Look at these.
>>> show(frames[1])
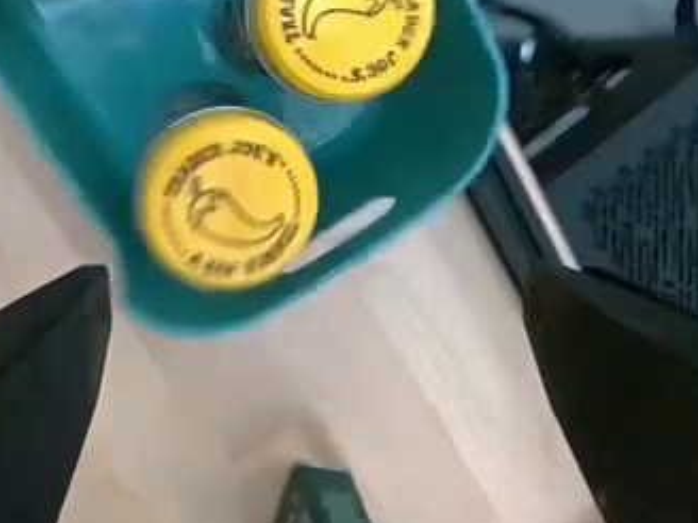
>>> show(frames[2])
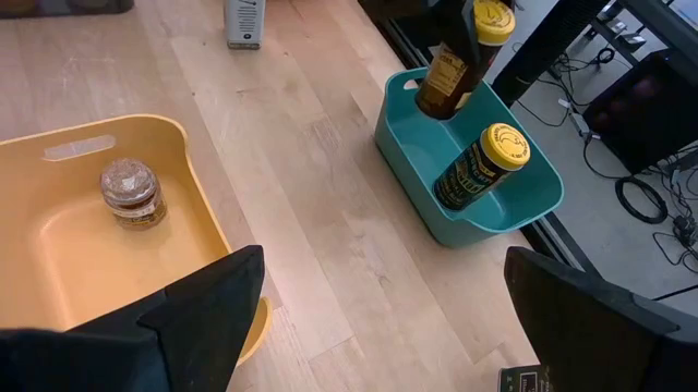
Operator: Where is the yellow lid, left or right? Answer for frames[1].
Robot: Left.
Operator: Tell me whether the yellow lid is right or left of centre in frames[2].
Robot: Right.
